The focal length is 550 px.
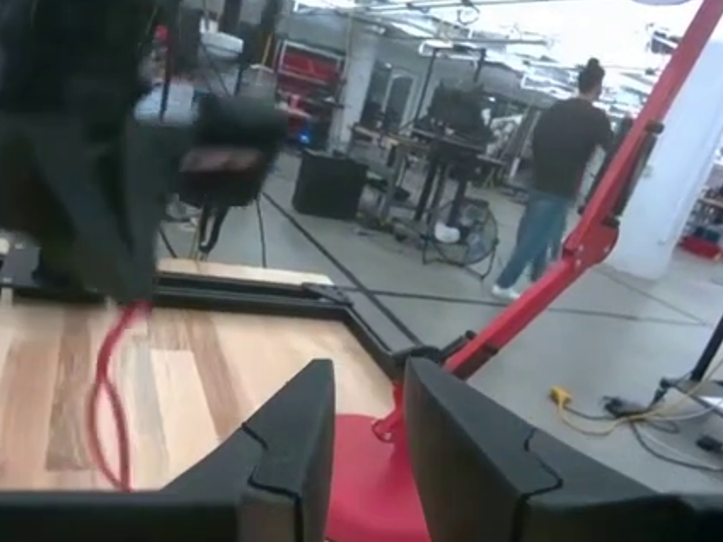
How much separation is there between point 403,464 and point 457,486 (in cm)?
39.5

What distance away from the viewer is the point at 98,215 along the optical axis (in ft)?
0.659

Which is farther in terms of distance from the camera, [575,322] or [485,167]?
[485,167]

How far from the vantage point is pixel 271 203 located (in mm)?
4608

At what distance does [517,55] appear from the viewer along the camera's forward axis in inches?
197.61

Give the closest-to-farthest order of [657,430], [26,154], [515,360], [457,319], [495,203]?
[26,154]
[657,430]
[515,360]
[457,319]
[495,203]

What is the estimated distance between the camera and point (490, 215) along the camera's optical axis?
476.4cm

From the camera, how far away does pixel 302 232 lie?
4311 mm

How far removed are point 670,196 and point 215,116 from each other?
5.344 meters

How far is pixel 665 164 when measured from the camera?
4852mm

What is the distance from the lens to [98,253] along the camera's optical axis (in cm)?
19.6

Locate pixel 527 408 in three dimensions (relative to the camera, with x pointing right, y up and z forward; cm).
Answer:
(76.6, -63.9, 262.4)

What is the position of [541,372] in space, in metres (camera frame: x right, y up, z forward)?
(0.964, -0.550, 3.063)

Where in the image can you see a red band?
[111, 399]

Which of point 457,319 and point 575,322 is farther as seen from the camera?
point 575,322

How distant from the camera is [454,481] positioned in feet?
0.261

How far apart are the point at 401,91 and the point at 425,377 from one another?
5.173 metres

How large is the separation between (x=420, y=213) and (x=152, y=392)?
14.834 ft
